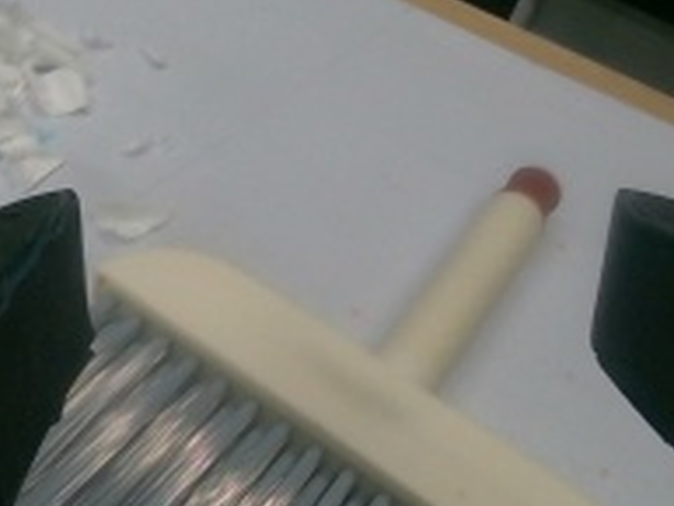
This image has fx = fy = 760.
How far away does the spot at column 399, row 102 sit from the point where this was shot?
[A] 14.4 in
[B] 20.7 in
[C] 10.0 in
A
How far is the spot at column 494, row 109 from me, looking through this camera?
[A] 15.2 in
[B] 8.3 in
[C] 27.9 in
A
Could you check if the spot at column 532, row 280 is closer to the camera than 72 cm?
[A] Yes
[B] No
A
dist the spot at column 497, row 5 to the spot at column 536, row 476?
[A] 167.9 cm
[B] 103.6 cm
A
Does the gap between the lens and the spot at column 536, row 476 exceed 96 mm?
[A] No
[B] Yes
B
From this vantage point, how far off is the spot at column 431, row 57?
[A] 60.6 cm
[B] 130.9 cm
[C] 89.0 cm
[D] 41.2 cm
D
